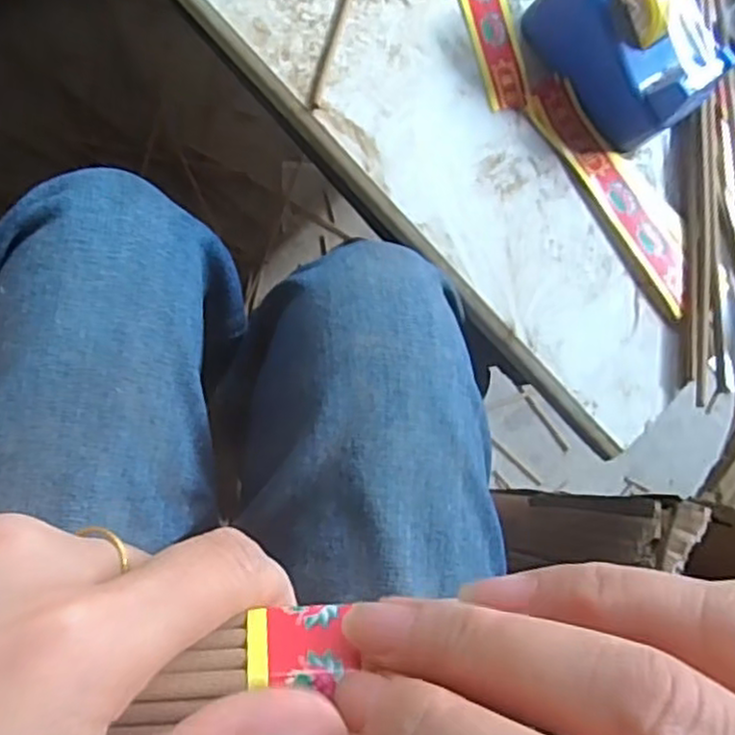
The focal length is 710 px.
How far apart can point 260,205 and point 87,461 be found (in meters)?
0.557

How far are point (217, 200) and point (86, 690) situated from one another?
747 millimetres

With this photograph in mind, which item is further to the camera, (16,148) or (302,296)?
(16,148)

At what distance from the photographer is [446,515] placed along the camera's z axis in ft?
1.143

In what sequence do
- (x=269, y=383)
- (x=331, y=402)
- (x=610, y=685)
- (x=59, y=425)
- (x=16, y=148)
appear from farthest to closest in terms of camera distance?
1. (x=16, y=148)
2. (x=269, y=383)
3. (x=331, y=402)
4. (x=59, y=425)
5. (x=610, y=685)

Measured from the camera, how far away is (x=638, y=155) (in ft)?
1.410

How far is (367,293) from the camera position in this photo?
0.352 metres

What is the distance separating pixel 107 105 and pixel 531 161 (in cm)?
57.0

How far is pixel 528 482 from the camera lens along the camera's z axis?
86.1cm

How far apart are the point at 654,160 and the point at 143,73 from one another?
0.595m

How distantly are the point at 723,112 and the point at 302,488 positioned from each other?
1.084ft

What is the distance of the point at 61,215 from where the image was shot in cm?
31.8

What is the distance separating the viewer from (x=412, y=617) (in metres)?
0.131

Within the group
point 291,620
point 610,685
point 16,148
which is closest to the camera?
point 610,685

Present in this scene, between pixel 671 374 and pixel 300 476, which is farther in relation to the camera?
pixel 671 374

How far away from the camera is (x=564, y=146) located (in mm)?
416

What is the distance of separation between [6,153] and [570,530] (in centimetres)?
69.0

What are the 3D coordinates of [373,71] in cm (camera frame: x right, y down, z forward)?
(0.2, -16.5, 39.5)

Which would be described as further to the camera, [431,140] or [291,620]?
[431,140]

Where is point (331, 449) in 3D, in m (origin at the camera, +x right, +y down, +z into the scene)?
(-0.018, 0.039, 0.339)

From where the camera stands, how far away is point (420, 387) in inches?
13.64

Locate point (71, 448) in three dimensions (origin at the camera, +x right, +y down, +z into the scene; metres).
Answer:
(-0.136, 0.038, 0.309)

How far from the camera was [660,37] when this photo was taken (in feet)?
1.249
